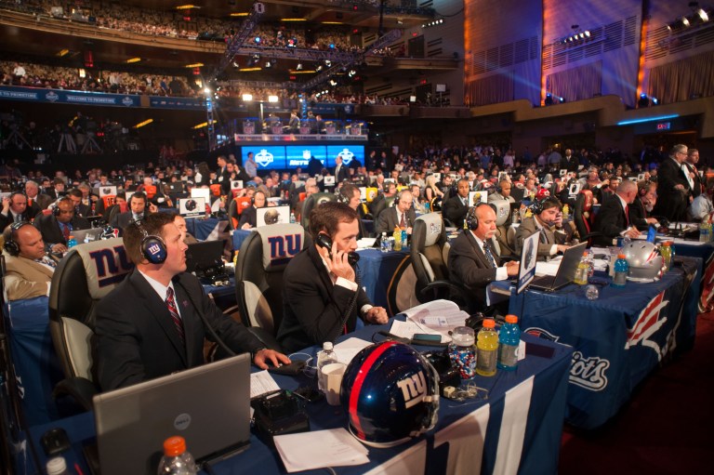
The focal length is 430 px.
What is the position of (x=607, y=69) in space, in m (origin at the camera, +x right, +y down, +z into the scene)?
(10.97, -7.37, 18.94)

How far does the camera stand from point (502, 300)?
3445mm

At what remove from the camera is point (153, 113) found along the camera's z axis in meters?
22.2

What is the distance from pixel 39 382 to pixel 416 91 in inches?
1138

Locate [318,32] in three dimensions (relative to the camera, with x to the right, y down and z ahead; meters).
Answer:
(-2.63, -13.96, 29.52)

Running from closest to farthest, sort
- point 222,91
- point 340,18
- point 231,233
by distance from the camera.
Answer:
point 231,233, point 222,91, point 340,18

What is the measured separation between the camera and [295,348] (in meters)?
2.55

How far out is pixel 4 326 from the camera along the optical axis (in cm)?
107

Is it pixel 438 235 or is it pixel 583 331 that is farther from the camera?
pixel 438 235

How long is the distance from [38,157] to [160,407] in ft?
63.7

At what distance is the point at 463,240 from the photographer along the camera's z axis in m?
3.59

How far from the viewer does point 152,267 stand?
82.4 inches

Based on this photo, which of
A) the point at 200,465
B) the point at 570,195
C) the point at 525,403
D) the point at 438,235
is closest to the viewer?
the point at 200,465

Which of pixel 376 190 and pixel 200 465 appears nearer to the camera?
pixel 200 465

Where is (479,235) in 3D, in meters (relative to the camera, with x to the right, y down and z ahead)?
(1.02, -0.02, 3.61)

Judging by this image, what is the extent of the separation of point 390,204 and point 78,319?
238 inches

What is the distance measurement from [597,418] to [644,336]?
2.40 ft

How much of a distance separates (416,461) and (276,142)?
17891mm

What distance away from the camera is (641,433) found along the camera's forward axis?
2.86 meters

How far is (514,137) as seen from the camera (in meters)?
24.1

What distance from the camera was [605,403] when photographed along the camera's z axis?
2770mm

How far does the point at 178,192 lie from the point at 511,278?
10.6 meters

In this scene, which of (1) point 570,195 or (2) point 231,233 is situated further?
(1) point 570,195
